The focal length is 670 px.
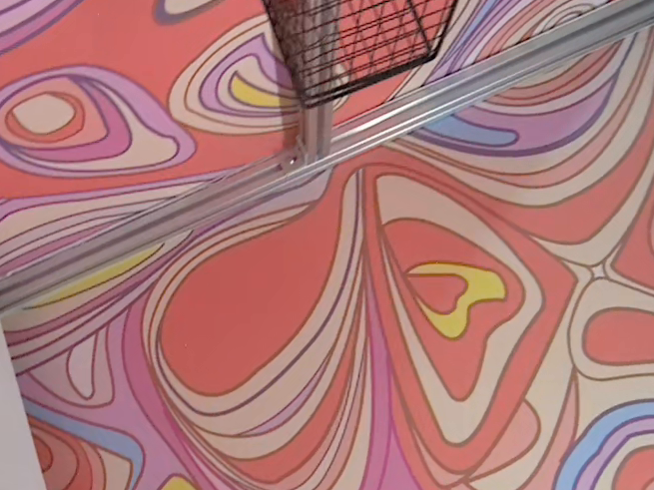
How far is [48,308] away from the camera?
83.7 centimetres

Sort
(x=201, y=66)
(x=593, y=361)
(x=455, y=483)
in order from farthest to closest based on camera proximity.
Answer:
(x=593, y=361)
(x=455, y=483)
(x=201, y=66)

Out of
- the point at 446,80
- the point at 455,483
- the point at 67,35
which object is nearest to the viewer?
the point at 67,35

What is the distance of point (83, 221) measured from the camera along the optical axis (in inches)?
31.33

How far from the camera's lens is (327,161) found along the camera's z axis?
89.2cm

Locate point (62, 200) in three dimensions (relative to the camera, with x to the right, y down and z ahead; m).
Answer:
(-0.306, -0.050, 0.739)

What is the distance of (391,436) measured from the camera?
0.796m

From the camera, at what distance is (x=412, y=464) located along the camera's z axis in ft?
2.581

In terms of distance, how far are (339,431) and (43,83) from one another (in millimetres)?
486

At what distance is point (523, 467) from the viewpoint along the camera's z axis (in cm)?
79.1

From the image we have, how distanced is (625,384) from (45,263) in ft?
2.272

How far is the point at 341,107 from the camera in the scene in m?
0.865

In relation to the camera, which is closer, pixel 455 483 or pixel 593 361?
pixel 455 483

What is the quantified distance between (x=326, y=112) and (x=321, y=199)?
13.8 cm

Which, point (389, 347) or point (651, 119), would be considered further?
point (651, 119)

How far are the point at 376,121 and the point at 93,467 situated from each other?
542 mm

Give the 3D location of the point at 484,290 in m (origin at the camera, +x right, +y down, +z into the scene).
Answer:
(0.174, 0.055, 0.858)

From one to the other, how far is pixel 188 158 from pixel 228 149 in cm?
5.4

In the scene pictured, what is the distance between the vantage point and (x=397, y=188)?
903 millimetres

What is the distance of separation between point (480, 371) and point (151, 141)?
17.68 inches

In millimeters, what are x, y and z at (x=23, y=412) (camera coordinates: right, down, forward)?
(-353, 183, 717)

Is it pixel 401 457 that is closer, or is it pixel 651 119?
pixel 401 457

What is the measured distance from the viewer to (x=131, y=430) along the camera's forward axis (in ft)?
2.587
